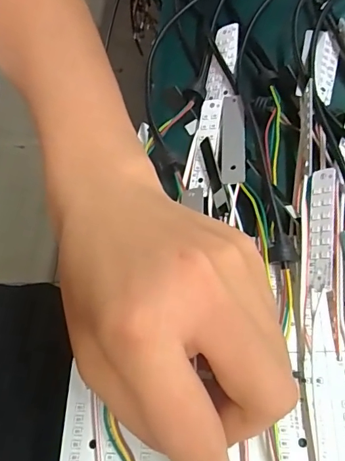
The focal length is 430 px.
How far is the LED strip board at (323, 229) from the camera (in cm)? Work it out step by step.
Opposite edges: (323, 169), (319, 291)
True span ≈ 5.7 cm
Span in the image = sqrt((323 - 319)^2 + (291 - 169)^2) = 122 px
Distance from the camera = focal length * true span / span in the image = 430 * 5.7 / 122 = 20.1 cm
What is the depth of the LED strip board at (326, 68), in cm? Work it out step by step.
Opposite edges: (328, 31), (321, 101)
True span ≈ 4.3 cm
Span in the image = sqrt((328 - 321)^2 + (101 - 31)^2) = 70 px
Distance from the camera = focal length * true span / span in the image = 430 * 4.3 / 70 = 26.4 cm
